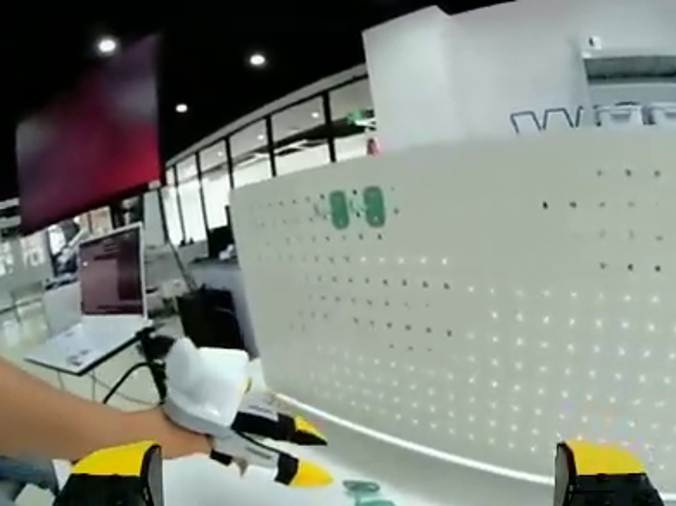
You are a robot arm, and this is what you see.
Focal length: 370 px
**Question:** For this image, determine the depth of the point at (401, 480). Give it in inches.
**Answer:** 14.5 inches

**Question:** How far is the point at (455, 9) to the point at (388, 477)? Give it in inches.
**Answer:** 123.4 inches

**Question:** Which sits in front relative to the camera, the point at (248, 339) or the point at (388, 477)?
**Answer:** the point at (388, 477)

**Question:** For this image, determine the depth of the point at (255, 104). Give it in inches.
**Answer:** 185.4 inches

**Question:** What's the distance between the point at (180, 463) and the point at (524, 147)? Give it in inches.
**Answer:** 22.9 inches

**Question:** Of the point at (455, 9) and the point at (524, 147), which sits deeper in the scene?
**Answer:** the point at (455, 9)

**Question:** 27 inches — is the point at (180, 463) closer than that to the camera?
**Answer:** yes

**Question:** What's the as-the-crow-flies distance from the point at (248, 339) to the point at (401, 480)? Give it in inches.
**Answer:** 92.9 inches

